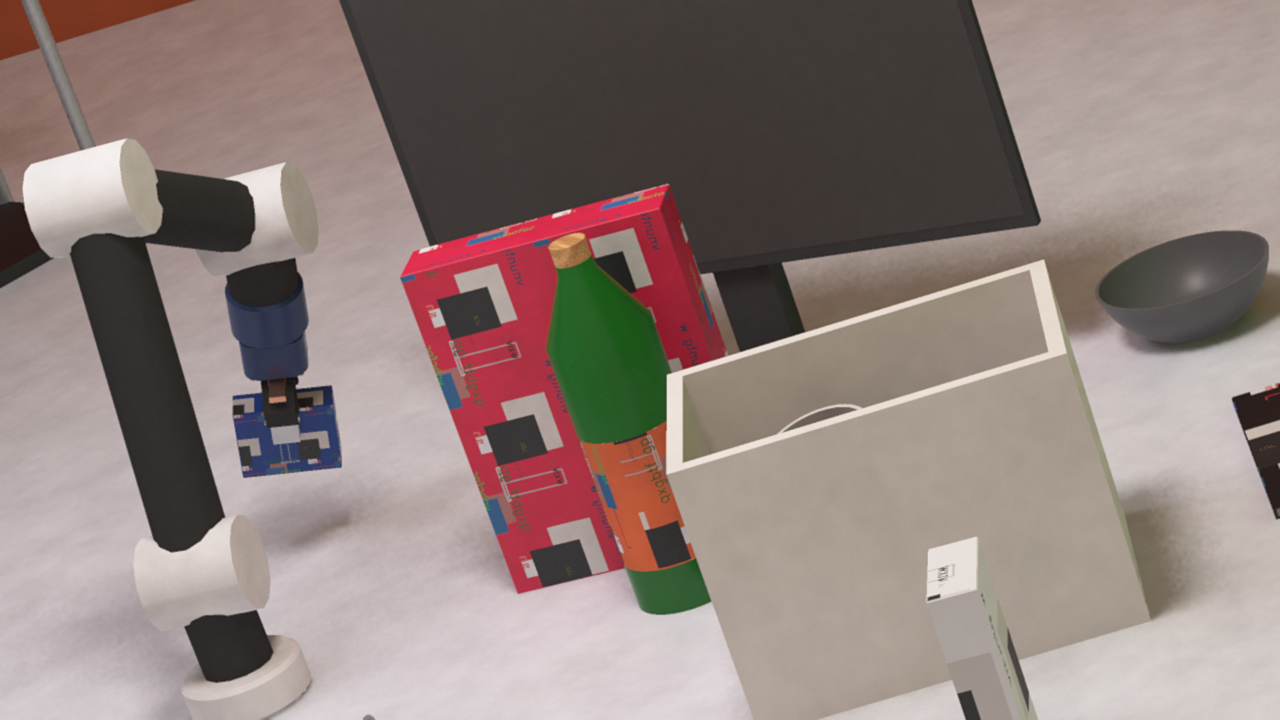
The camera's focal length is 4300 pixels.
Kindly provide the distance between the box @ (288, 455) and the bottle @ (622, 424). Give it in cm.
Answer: 50 centimeters
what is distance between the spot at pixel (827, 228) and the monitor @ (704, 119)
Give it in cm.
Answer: 14 centimeters
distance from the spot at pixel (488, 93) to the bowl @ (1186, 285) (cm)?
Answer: 63 centimeters
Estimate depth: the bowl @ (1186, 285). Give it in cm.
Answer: 367 centimeters
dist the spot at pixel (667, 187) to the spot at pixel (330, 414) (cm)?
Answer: 45 centimeters
